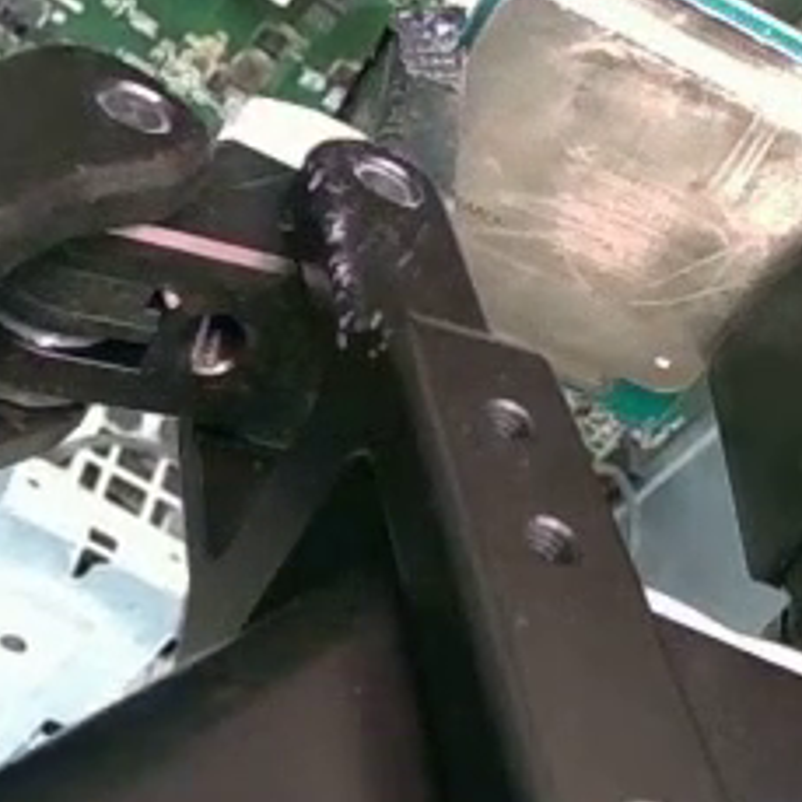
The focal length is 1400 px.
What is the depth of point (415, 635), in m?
0.076
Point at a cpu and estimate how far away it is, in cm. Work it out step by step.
Pixel: (653, 204)
Endpoints: (460, 87), (775, 262)
Span in the image = √((775 - 460)² + (262 - 87)²) = 360 px
Physical span ≈ 3.9 cm
Depth = focal length · physical span / span in the image = 1400 · 3.9 / 360 = 15.2 cm
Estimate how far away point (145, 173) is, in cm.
10.0
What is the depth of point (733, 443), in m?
0.146
